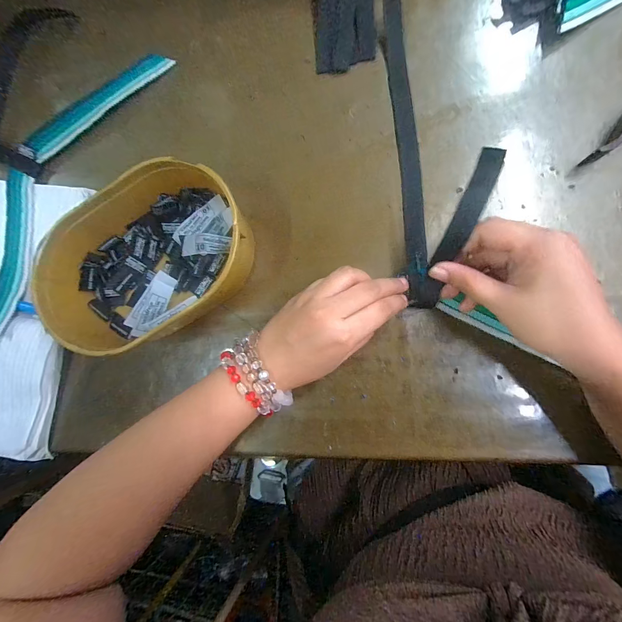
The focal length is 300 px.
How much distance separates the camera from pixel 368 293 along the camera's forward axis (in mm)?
222

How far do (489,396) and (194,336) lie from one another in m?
0.274

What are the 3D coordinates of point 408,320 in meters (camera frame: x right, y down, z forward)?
(0.087, 0.008, 0.264)

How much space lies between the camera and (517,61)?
0.862ft

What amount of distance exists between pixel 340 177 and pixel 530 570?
13.41 inches

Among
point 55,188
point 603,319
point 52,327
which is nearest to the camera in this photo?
point 603,319

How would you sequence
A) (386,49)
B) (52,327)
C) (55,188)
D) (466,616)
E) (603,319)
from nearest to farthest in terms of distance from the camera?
(466,616)
(603,319)
(52,327)
(386,49)
(55,188)

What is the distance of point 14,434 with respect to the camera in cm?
29.7

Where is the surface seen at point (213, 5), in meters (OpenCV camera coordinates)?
(-0.102, -0.319, 0.309)

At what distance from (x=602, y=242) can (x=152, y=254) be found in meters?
0.401

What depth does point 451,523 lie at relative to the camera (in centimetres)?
24.6

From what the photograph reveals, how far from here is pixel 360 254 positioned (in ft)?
0.897

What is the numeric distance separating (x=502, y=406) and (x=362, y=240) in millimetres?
186

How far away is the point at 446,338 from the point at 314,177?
0.195 meters

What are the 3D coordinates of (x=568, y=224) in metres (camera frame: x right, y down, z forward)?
(0.218, -0.073, 0.250)

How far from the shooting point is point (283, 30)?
0.298 metres

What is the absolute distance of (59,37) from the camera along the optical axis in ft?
1.093

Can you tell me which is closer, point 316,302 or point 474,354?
point 316,302

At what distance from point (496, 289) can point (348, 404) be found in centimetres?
15.1

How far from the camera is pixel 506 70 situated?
0.868 feet

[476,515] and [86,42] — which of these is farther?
[86,42]

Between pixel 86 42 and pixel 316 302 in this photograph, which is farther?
pixel 86 42

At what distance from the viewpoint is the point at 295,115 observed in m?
0.296
